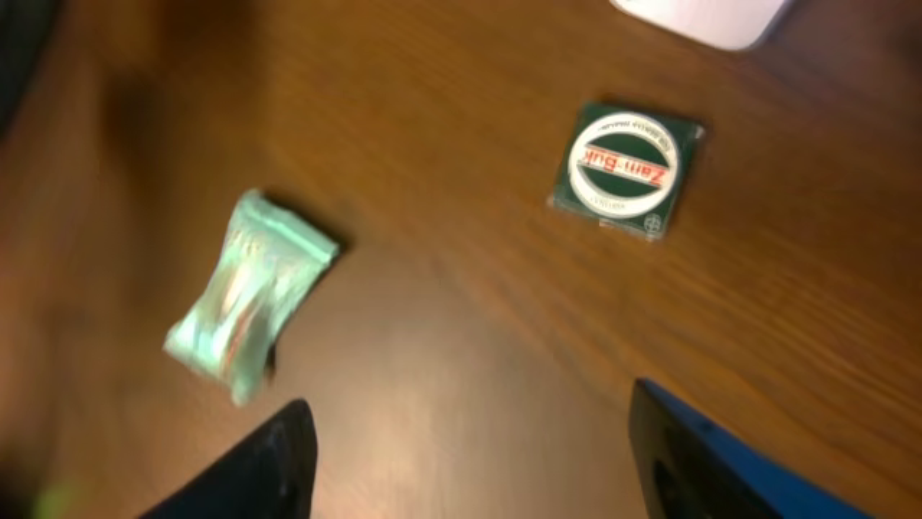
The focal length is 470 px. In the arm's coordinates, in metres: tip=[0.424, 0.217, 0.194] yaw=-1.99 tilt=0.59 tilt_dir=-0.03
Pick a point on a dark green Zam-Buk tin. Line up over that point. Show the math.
Dark green Zam-Buk tin: at (631, 146)
Spot straight below the gripper: (537, 351)
Offset right in the picture ≈ 0.054 m
Offset up in the picture ≈ 0.112 m
Picture right, in the arm's axes = (cos(yaw), sin(yaw)) = (cos(-1.99), sin(-1.99)) = (-0.407, -0.913)
Picture up, in the arm's axes = (-sin(yaw), cos(yaw)) = (0.913, -0.407)
Move = offset right * picture right + offset up * picture up = 0.054 * (-0.407, -0.913) + 0.112 * (0.913, -0.407) = (0.080, -0.095) m
Target = tip + move = (0.424, 0.217) + (0.080, -0.095) = (0.504, 0.122) m
Distance to move = sqrt(0.080^2 + (-0.095)^2) = 0.124 m
Lined up already (within 0.02 m)? 0.124 >= 0.02, so no
